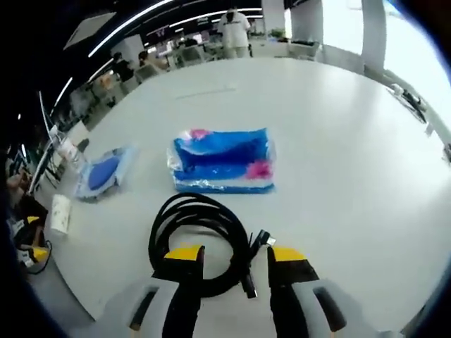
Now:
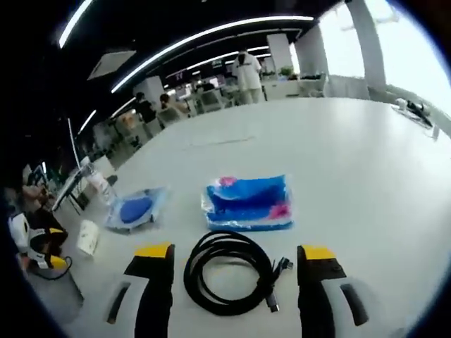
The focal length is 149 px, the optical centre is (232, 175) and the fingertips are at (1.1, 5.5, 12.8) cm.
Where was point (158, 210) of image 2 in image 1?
[123, 171]
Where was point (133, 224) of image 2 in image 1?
[100, 190]
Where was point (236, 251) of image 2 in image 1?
[206, 218]
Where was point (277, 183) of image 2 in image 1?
[258, 136]
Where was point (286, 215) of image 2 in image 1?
[266, 177]
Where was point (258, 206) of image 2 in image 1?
[234, 162]
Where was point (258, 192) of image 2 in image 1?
[234, 146]
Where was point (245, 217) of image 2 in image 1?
[218, 176]
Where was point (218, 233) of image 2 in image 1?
[185, 196]
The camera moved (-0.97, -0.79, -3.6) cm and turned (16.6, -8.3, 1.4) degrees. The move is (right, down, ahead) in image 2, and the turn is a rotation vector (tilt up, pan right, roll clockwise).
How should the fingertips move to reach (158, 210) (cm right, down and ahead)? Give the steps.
Same point in image 1: (123, 171)
Lens distortion: too large to triangulate
Depth by eye ≈ 28.5 cm
Right of the camera ≈ -15.9 cm
Down from the camera ≈ 7.4 cm
From the fingertips = (right, down, depth) - fingertips = (-15.9, 7.4, 28.5) - (1.1, 5.5, 12.8) = (-17.0, 1.9, 15.7) cm
Between the fingers? no
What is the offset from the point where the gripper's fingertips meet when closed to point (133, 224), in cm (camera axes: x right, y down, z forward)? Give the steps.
Same point in image 1: (100, 190)
Lens distortion: too large to triangulate
Depth by eye ≈ 25.4 cm
Right of the camera ≈ -21.0 cm
Down from the camera ≈ 10.3 cm
From the fingertips = (right, down, depth) - fingertips = (-21.0, 10.3, 25.4) - (1.1, 5.5, 12.8) = (-22.1, 4.8, 12.6) cm
Between the fingers? no
